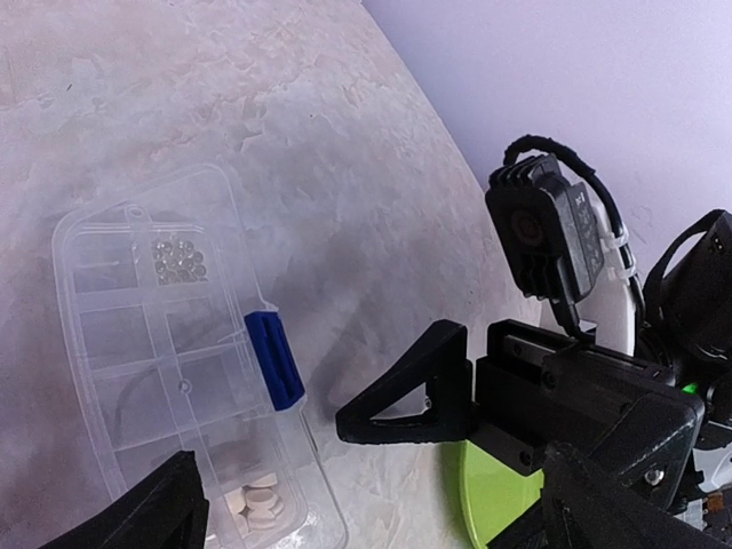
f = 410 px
Seen from the camera, of the spot at pixel column 31, row 119 and the spot at pixel column 188, row 167 the further one is the spot at pixel column 188, row 167.
Seen from the camera, of the spot at pixel column 556, row 117 and the spot at pixel column 595, row 502 the further one is the spot at pixel column 556, row 117.
Seen from the camera, of the spot at pixel column 150, row 203 and the spot at pixel column 392, row 480 the further one is the spot at pixel column 392, row 480.
